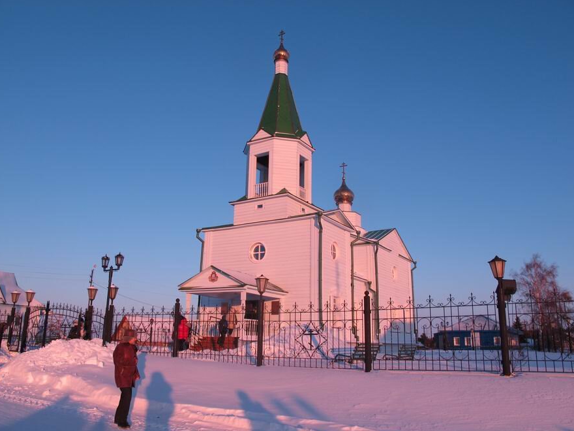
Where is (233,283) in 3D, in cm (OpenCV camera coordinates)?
(-206, 264, 1920)

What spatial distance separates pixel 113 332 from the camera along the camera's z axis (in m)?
17.7

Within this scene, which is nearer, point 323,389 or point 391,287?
point 323,389

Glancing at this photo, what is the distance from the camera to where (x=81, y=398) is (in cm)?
885

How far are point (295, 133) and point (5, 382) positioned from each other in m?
16.0

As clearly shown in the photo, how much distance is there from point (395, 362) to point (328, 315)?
5.48 meters

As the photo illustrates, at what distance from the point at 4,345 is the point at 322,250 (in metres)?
12.9

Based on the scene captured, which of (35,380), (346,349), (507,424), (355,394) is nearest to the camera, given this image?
(507,424)

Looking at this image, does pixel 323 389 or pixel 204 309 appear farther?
pixel 204 309

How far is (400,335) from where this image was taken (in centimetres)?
2624

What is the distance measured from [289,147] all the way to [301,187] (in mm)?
1976

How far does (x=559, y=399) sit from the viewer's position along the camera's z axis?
24.5 ft

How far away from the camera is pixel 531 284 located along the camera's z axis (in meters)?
34.0

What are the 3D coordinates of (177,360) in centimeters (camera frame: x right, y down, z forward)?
(-288, 381, 1309)

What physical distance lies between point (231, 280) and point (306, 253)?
3.45 m

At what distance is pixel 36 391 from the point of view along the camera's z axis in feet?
31.3

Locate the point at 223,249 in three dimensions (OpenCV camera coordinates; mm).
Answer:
(-2954, 1562, 23044)

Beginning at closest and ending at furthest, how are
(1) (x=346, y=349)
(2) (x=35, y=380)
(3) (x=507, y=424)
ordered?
(3) (x=507, y=424) → (2) (x=35, y=380) → (1) (x=346, y=349)

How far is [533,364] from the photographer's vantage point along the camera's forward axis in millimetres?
13359

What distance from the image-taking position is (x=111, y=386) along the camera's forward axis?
9252 mm

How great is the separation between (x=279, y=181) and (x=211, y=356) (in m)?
9.72

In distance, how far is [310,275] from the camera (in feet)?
67.0

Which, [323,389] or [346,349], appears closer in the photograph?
[323,389]
